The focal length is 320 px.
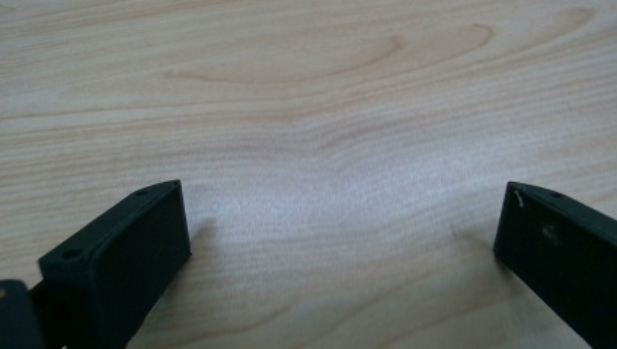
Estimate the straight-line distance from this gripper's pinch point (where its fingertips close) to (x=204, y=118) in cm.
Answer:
5.6

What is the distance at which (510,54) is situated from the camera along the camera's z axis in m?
0.13

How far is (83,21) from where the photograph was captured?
0.14 m

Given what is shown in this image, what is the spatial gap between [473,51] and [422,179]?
6.8 cm

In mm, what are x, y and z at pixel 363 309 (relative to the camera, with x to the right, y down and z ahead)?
(15, 38, 89)

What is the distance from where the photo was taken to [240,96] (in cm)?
12.2

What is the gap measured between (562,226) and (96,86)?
15.6cm

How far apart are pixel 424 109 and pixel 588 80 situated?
7.0 cm

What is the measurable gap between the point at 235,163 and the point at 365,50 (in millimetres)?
74

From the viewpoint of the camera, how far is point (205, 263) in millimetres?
94

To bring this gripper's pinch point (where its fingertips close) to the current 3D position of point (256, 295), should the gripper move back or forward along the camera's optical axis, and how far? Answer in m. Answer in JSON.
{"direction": "back", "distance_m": 0.023}

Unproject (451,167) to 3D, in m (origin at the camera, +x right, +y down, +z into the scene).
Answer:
(0.049, -0.002, 0.108)

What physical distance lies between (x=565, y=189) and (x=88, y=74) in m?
0.18

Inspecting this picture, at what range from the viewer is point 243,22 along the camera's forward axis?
14.1 cm

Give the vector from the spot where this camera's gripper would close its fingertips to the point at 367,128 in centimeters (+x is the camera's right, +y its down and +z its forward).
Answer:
(1.2, -2.4, 0.2)

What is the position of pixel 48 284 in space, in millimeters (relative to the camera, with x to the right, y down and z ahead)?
(-44, 19, 53)

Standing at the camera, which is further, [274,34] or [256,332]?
[274,34]

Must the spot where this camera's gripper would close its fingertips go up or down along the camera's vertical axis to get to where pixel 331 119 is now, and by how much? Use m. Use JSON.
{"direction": "up", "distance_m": 0.028}

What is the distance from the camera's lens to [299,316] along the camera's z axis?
0.09 meters

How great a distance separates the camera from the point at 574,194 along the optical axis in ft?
0.34

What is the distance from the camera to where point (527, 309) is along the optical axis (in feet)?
0.29

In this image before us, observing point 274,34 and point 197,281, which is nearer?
point 197,281

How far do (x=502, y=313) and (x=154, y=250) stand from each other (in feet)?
0.31

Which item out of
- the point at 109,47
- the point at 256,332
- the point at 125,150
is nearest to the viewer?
the point at 256,332

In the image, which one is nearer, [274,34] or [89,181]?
[89,181]

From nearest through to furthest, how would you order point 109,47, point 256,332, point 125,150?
point 256,332, point 125,150, point 109,47

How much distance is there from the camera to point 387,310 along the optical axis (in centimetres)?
8.9
